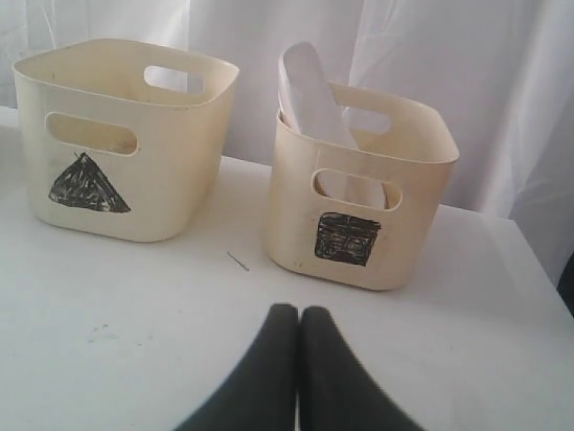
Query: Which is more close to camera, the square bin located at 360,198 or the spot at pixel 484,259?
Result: The square bin located at 360,198 is closer.
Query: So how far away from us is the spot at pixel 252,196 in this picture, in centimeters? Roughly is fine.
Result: The camera is 69 cm from the spot at pixel 252,196.
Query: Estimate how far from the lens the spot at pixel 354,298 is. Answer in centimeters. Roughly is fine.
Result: Roughly 51 cm.
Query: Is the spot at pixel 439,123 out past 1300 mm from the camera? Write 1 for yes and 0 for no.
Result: 0
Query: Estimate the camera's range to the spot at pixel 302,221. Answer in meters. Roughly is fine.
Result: About 0.50 m from the camera.
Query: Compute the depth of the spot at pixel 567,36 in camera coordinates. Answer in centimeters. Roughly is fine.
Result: Looks like 70 cm.
